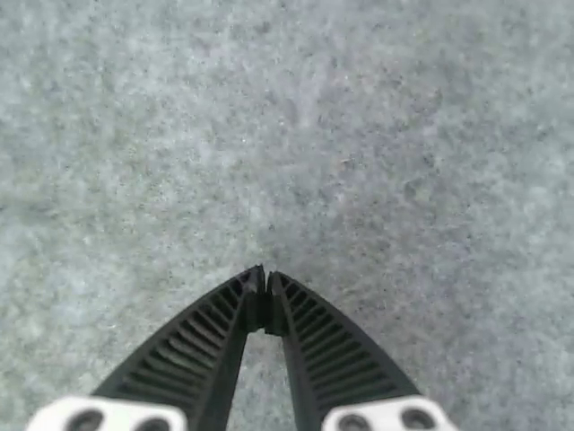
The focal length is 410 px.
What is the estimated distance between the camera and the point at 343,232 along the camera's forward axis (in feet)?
0.452

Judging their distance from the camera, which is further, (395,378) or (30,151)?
(30,151)

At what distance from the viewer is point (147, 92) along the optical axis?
0.483 ft

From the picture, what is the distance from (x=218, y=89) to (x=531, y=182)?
11.1 cm

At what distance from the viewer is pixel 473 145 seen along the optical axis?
140 mm

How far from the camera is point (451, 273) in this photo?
0.138 metres

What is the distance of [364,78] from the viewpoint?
0.456 feet

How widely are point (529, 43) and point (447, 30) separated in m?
0.029

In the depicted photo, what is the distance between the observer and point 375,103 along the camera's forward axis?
139mm

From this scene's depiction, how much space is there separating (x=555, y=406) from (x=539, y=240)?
5.4cm

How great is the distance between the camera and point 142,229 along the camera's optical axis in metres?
0.144

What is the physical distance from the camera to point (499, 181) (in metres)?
0.139

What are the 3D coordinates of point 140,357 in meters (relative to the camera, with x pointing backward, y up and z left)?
(-0.090, -0.032, 0.032)

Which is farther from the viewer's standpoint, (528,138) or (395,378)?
(528,138)

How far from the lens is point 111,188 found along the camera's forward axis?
0.478ft

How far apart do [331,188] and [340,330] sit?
2.08 inches

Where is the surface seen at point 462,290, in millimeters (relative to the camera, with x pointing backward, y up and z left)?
(-137, -26, -60)

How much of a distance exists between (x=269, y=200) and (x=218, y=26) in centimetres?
6.4

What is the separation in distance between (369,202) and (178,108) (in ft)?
0.244

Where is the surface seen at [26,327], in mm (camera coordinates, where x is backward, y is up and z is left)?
(-143, -40, 90)

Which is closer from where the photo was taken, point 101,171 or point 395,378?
point 395,378
